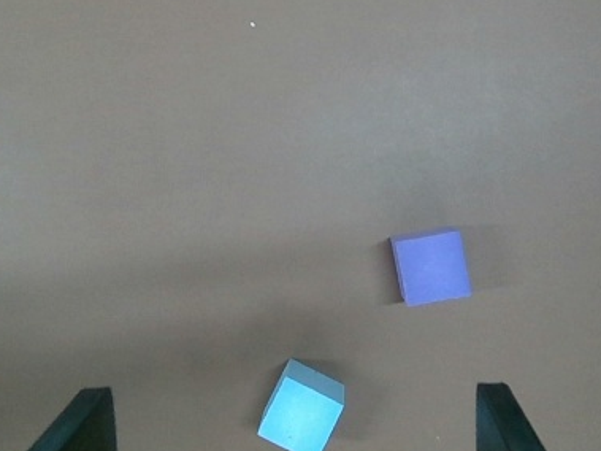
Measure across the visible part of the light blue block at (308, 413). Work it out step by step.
Real span ≈ 6.2 cm
Opposite edges: (273, 395), (334, 426)
Apparent span = sqrt((334 - 273)^2 + (426 - 395)^2) = 68 px
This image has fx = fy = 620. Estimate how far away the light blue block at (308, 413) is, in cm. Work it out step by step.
Distance from the camera = focal length * real span / apparent span = 620 * 6.2 / 68 = 56.5 cm
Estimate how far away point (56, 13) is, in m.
0.618
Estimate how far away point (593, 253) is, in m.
0.614
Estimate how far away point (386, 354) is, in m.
0.613
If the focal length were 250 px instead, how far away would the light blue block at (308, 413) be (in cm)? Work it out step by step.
Distance from the camera = focal length * real span / apparent span = 250 * 6.2 / 68 = 22.8 cm
